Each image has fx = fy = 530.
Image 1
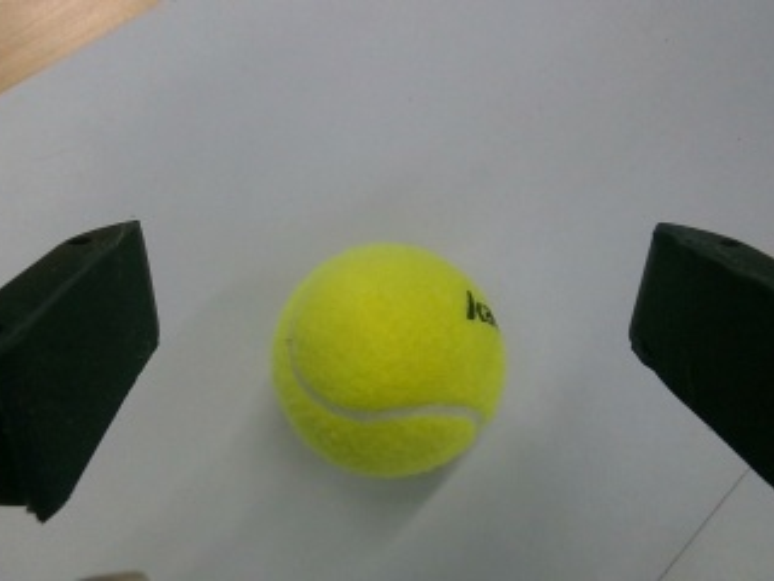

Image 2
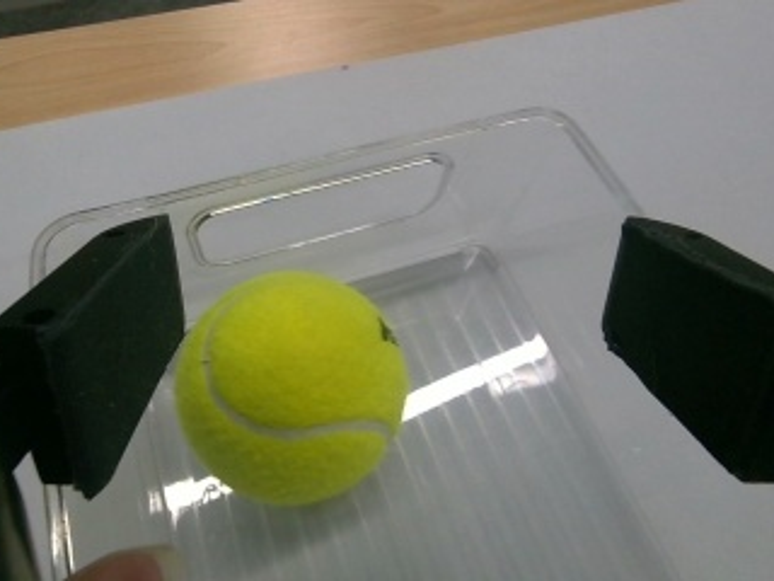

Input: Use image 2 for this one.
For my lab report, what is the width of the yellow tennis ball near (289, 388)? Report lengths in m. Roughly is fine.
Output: The real-world width of the yellow tennis ball near (289, 388) is close to 0.06 metres.
